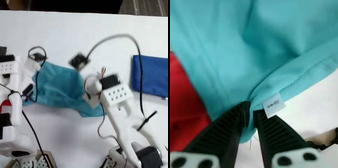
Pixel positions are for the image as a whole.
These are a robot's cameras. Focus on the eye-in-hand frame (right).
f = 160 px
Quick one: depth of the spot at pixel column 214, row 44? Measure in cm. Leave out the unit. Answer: 12.4
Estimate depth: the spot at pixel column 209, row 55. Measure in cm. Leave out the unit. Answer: 12.7
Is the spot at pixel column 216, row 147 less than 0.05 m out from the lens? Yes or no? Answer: no
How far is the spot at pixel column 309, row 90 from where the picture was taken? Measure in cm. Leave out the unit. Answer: 17.3
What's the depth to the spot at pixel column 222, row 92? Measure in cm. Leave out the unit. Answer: 13.9
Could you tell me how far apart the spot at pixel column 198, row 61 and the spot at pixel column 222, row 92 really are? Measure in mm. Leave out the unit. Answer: 33
